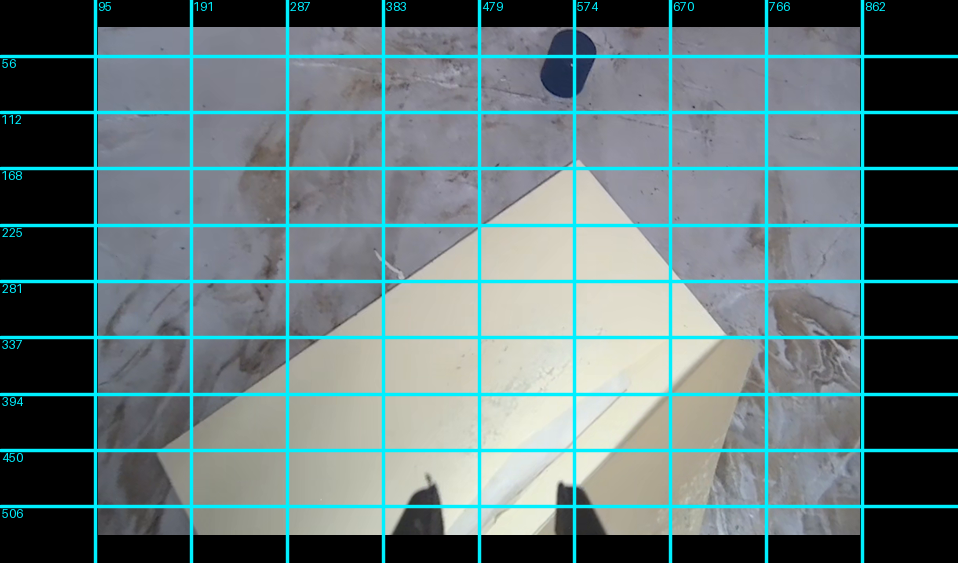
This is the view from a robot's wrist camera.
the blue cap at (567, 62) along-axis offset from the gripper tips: 22.3 centimetres
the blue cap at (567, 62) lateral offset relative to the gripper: Right by 3.9 centimetres
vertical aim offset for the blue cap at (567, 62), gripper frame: Up by 3.3 centimetres
